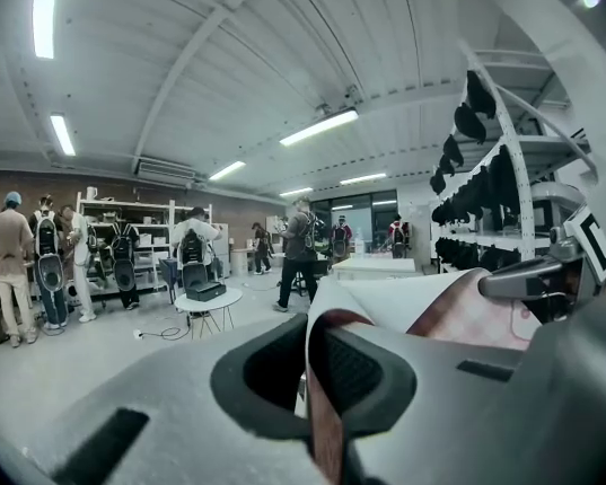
Could you check if the spot at pixel x=340, y=161 is closer to the camera than 2 m? Answer yes or no.
Answer:
no
How far off is the spot at pixel x=154, y=188 from whoever took this picture?
Answer:
2.73 m
Estimate how far from the lens the spot at pixel x=258, y=129 is.
Answer:
2.26 m
